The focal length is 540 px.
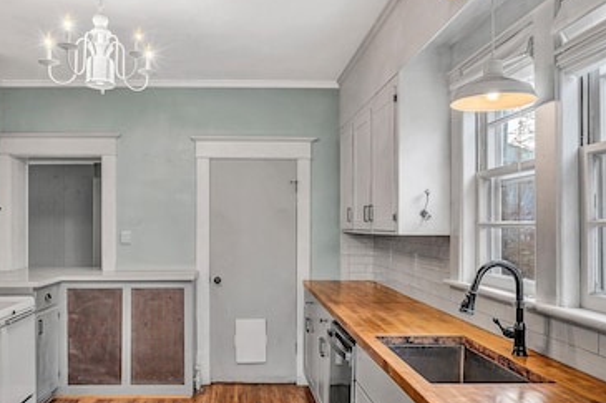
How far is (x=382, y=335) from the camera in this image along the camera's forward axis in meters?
2.34

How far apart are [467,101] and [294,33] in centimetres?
188

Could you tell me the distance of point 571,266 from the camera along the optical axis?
77.8 inches

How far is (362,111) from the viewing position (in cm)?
383

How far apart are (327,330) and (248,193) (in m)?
1.86

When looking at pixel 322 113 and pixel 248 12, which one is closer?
pixel 248 12

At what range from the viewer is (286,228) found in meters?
4.70

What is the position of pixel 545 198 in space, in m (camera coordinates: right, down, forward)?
(0.87, -0.01, 2.06)

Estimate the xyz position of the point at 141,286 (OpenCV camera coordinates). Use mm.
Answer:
(-1282, 673, 4177)

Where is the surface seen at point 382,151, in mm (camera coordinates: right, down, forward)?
(465, -293, 3328)

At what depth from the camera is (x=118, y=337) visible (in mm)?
4145

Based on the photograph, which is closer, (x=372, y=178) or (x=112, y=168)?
(x=372, y=178)

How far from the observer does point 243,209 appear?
4663 mm

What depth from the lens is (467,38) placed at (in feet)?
9.28

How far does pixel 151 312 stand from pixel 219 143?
154cm

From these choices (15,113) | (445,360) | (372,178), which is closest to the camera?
(445,360)

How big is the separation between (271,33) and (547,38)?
6.26 ft

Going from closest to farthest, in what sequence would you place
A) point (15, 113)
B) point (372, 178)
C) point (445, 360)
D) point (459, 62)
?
point (445, 360) < point (459, 62) < point (372, 178) < point (15, 113)

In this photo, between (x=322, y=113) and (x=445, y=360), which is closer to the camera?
(x=445, y=360)

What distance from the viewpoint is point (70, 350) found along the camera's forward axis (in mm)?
4095

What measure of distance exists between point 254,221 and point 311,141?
2.78 ft

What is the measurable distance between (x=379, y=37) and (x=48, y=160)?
3.08m

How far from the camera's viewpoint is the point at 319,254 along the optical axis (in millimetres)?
4731
